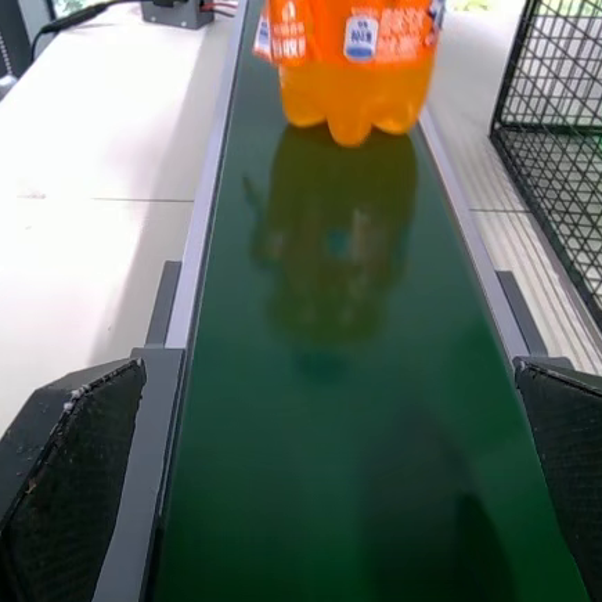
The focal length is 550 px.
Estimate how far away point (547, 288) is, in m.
0.262
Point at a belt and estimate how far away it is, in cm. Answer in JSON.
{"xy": [352, 417], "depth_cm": 12.8}
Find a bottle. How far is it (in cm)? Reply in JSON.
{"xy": [352, 64], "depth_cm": 20.7}
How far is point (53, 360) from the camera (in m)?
0.227
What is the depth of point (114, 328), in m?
0.242
